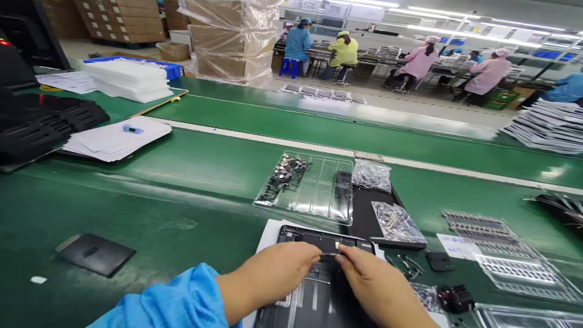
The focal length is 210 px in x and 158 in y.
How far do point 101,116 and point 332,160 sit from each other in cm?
76.7

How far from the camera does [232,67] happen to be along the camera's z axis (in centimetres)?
113.8

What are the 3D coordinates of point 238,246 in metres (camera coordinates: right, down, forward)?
(-0.101, 0.204, 0.428)

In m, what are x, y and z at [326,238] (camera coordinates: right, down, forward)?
(0.062, 0.172, 0.396)

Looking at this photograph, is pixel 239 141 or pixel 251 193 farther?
pixel 239 141

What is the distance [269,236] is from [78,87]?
1149 millimetres

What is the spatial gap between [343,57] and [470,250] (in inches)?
155.39

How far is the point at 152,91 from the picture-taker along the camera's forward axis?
2.628 ft

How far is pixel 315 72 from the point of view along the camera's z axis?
4365 millimetres

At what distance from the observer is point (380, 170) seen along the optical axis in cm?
64.7

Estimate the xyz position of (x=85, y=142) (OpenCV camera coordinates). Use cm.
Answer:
(-58.0, -8.1, 56.5)

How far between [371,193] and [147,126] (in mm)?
732

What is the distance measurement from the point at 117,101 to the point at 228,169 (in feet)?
2.172

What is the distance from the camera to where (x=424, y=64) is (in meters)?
3.393

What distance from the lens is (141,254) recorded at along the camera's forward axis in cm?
39.0

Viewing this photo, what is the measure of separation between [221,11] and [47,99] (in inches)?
36.98

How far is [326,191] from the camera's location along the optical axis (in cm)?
55.1

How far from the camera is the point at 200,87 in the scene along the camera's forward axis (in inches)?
50.05

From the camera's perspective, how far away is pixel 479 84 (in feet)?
11.923
